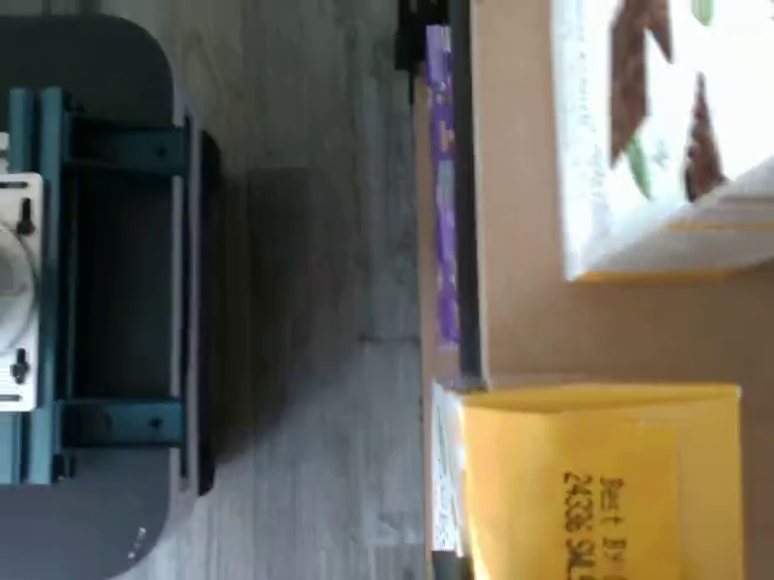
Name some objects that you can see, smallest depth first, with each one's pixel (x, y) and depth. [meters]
- white cardboard box: [665, 108], 0.154 m
- purple box: [439, 79], 0.745 m

